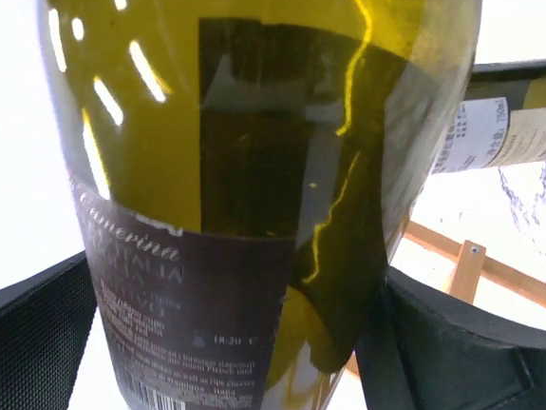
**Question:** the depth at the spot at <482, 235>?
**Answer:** 49.7 cm.

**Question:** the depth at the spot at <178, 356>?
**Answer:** 8.6 cm.

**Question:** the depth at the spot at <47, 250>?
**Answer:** 59.7 cm.

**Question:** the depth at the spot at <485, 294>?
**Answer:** 50.4 cm.

